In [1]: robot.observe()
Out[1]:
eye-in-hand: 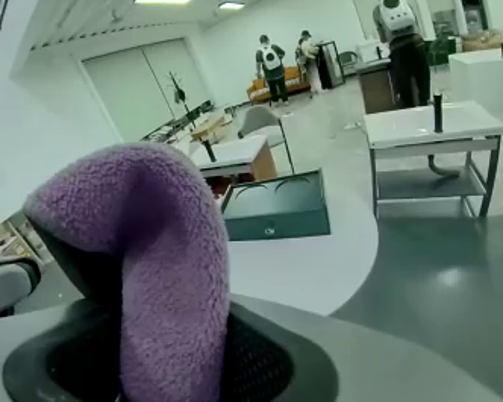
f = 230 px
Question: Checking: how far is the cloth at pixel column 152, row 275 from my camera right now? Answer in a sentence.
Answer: That's 0.07 m.

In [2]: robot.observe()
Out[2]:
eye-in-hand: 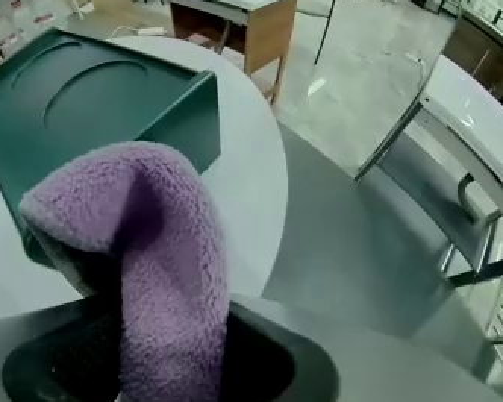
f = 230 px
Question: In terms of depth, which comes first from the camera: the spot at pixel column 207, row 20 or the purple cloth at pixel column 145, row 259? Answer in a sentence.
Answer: The purple cloth at pixel column 145, row 259 is closer to the camera.

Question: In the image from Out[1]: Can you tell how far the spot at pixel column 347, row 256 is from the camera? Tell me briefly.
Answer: 0.44 m or so.

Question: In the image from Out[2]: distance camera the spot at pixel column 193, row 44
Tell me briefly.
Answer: Depth: 0.27 m.

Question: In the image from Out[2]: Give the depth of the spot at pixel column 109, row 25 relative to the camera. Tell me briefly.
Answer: Approximately 1.59 m.

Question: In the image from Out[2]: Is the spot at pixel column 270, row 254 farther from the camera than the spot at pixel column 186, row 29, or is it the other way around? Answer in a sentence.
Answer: The spot at pixel column 186, row 29 is more distant.

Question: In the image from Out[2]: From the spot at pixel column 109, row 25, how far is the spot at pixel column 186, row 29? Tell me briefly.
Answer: roughly 1.28 m

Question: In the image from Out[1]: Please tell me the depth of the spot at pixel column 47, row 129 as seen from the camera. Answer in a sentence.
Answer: The spot at pixel column 47, row 129 sits about 2.22 m away.

